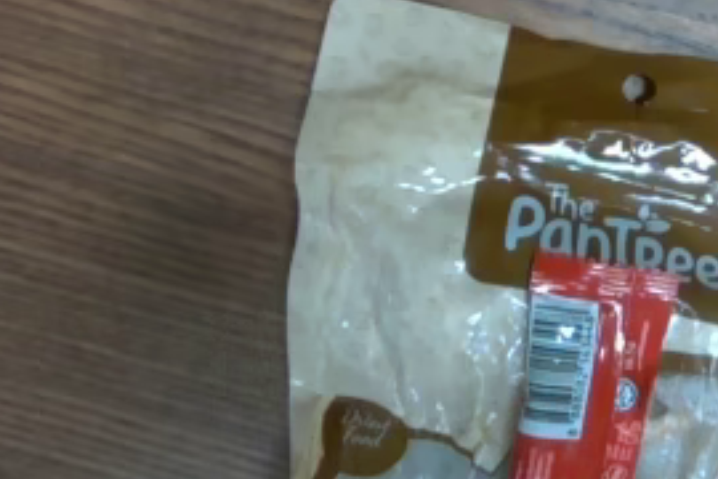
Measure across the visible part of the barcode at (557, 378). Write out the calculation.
True size ≈ 3.2 cm
Endpoints: (552, 436), (566, 298)
Size in the image = √((566 - 552)² + (436 - 298)²) = 139 px
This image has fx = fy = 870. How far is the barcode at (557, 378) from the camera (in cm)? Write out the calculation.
Distance = focal length × true size / size in the image = 870 × 3.2 / 139 = 20.0 cm
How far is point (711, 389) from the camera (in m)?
0.21
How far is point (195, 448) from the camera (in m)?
0.24
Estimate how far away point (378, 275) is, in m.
0.20
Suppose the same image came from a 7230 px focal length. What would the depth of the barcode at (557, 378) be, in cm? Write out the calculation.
Distance = focal length × true size / size in the image = 7230 × 3.2 / 139 = 166.4 cm
